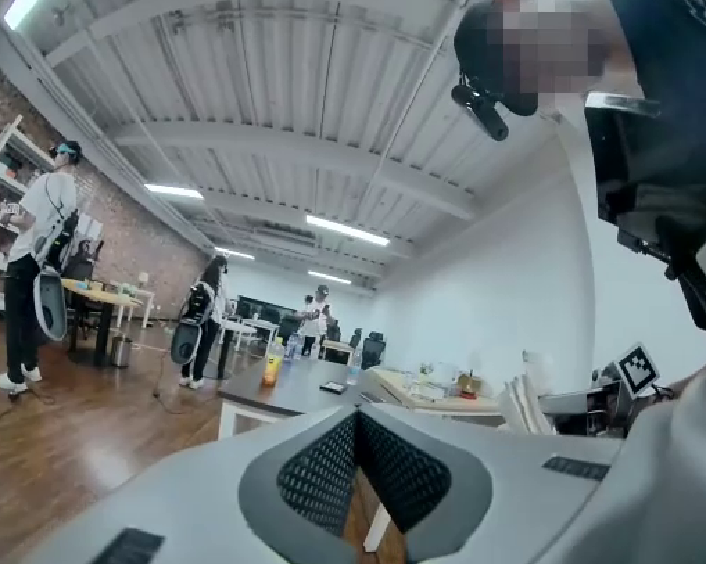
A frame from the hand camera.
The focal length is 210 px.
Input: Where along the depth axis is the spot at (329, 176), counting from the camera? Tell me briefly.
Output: Looks like 2.90 meters.
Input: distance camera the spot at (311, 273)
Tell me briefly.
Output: Around 5.53 meters.
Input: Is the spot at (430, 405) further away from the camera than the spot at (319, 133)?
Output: nope
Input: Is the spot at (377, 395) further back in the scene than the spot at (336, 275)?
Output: nope
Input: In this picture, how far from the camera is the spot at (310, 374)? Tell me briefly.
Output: 1.18 meters or so.
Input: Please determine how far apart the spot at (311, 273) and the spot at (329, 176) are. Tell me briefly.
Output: 3.04 meters
